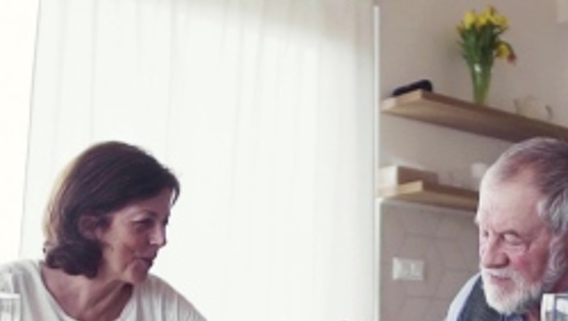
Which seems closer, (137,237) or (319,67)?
(137,237)

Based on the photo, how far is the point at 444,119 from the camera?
383 cm

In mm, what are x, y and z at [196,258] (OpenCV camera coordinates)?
(-283, 319, 2989)

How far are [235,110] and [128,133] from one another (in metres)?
0.41

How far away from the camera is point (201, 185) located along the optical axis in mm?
3049

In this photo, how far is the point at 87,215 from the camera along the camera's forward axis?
216 cm

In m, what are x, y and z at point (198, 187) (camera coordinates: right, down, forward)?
(-0.28, 0.09, 3.04)

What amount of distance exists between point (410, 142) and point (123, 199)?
6.13 feet

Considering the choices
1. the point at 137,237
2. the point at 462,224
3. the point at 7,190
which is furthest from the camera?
the point at 462,224

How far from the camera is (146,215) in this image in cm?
216

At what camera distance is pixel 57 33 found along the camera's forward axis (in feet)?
9.35

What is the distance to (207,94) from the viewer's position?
3.14m

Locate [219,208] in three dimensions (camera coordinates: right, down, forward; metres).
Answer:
(-0.21, 0.16, 3.07)

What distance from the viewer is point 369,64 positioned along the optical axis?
11.9 ft

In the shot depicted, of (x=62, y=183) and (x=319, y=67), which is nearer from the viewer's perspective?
(x=62, y=183)

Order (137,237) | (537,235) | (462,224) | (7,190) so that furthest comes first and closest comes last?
(462,224)
(7,190)
(137,237)
(537,235)

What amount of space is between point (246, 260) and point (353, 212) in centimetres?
53

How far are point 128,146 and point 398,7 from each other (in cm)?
192

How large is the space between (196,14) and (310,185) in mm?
717

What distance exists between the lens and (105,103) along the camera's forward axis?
2.92 meters

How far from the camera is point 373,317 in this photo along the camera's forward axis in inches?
135

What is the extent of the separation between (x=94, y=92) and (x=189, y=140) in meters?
0.35

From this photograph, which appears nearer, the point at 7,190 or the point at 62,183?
the point at 62,183
